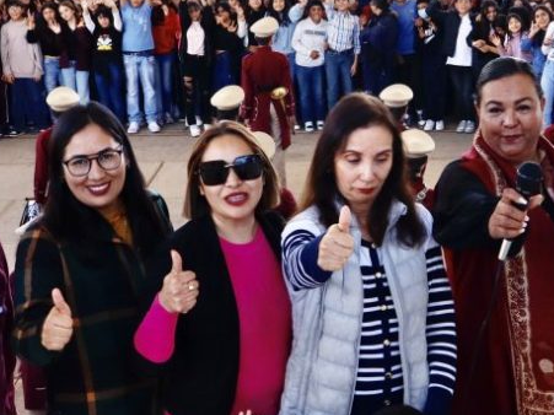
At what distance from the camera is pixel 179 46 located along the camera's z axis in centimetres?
1238

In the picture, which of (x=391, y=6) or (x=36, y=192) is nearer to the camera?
(x=36, y=192)

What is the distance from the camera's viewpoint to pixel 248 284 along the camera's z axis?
2.84 m

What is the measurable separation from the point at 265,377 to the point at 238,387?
0.07 metres

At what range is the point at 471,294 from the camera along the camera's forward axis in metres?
2.92

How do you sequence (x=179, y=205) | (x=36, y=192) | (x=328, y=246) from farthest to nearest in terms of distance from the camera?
(x=179, y=205) → (x=36, y=192) → (x=328, y=246)

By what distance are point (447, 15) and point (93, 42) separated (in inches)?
142

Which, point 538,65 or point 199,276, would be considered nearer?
point 199,276

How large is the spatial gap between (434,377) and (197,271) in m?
0.62

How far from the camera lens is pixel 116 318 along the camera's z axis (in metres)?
2.89

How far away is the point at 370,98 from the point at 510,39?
889 cm

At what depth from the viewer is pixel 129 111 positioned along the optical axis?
488 inches

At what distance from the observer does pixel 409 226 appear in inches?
109

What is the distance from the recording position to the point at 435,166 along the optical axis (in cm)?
1075

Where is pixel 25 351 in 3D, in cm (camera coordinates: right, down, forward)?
(-58, 34, 280)

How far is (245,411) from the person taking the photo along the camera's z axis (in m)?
2.82

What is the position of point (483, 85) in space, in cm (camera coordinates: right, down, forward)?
(53, -31, 292)

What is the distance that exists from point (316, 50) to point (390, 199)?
9313 mm

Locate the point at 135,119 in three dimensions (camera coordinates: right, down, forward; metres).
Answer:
(-1.47, -0.92, 12.51)

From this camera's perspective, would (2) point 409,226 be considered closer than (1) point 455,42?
Yes

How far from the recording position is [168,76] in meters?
12.7

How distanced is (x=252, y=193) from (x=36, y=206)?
2.78 metres

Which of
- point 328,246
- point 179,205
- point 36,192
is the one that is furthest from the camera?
point 179,205
